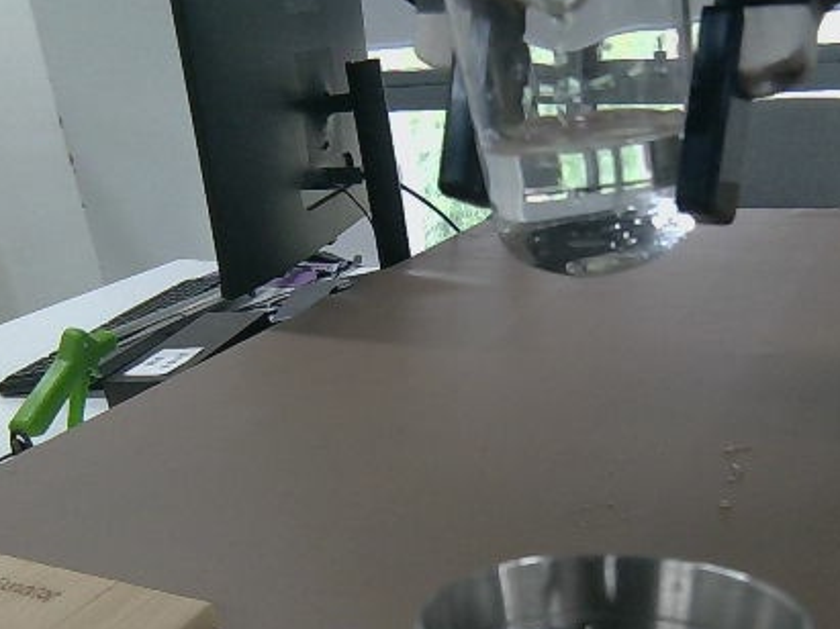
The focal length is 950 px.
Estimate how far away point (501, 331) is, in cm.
89.4
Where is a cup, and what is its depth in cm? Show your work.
Pixel: (575, 39)
Endpoints: (470, 112), (683, 110)
Apparent size = sqrt((683 - 470)^2 + (112 - 110)^2) = 213 px
Real size ≈ 3.8 cm
Depth = focal length * real size / apparent size = 950 * 3.8 / 213 = 16.9 cm
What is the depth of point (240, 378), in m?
0.832
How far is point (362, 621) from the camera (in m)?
0.482
